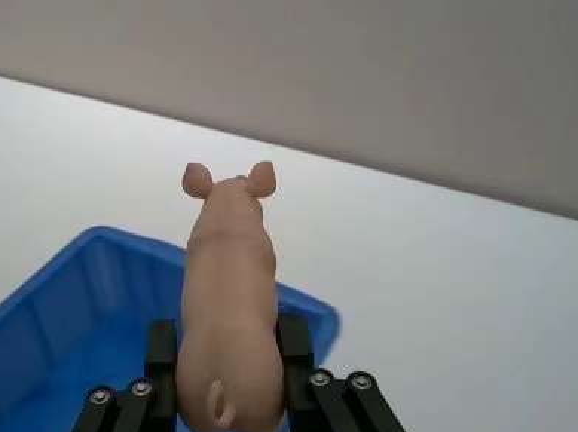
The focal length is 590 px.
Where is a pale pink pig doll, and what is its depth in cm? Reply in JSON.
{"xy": [231, 388], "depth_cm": 15.0}
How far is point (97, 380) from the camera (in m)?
0.37
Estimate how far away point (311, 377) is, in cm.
14.9
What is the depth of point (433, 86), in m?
0.48
